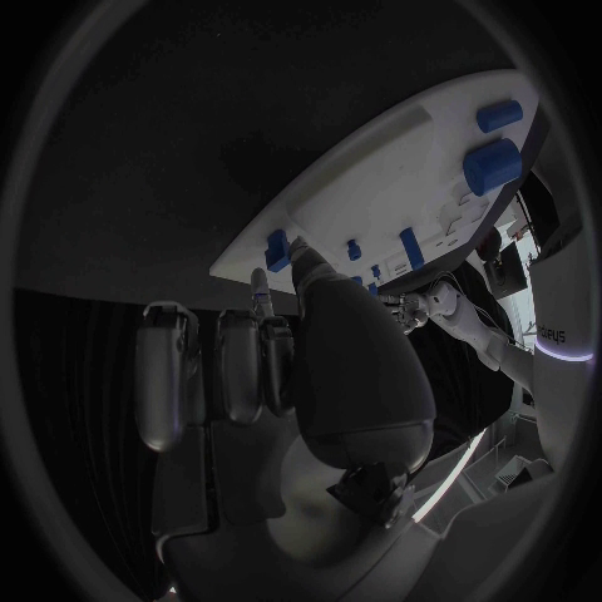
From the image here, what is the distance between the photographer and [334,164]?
0.303 ft

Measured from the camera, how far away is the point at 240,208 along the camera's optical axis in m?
0.120

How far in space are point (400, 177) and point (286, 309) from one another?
1.072ft

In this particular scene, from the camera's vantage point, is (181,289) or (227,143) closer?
(227,143)

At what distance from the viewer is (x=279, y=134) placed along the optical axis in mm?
79

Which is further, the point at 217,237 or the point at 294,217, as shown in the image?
the point at 217,237

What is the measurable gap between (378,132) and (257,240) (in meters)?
0.118

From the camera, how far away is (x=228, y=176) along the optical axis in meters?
0.093

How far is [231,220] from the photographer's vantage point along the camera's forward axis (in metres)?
0.127

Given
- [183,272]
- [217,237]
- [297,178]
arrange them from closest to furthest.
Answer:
[297,178]
[217,237]
[183,272]

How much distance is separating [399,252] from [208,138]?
28.6cm

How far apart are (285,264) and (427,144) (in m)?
0.127

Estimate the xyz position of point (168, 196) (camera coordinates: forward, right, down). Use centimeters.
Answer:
(8.7, -8.8, -5.7)

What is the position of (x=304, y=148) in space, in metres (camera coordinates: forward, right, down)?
(0.090, 0.005, -0.077)

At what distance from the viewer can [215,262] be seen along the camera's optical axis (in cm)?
16.7

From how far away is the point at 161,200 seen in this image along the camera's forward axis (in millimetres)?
87

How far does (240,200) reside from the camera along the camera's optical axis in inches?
4.45

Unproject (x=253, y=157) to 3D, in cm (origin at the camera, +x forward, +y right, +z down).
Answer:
(8.8, -2.6, -7.1)

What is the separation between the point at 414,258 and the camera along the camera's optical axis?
0.506 feet

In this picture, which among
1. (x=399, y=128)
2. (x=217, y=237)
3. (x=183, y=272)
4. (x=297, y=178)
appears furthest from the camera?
(x=183, y=272)

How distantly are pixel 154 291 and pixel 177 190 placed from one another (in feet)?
0.482

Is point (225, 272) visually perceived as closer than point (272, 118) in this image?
No

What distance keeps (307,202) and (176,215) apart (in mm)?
99
